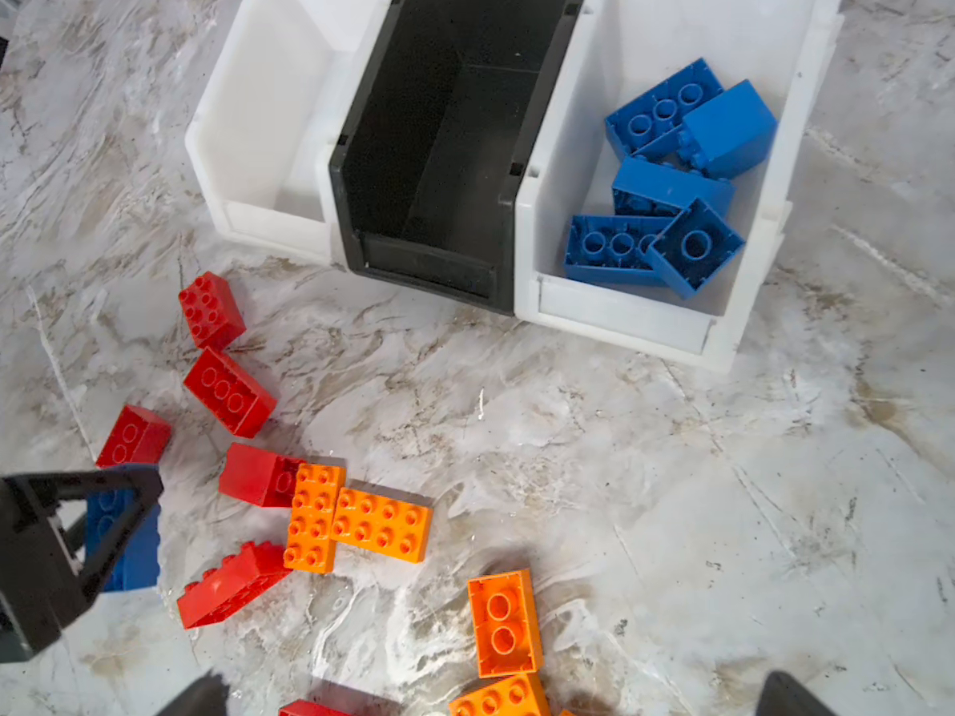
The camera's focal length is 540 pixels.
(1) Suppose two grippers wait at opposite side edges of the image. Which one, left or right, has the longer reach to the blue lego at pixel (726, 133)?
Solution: left
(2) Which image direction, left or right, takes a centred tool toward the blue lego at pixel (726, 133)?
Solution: right
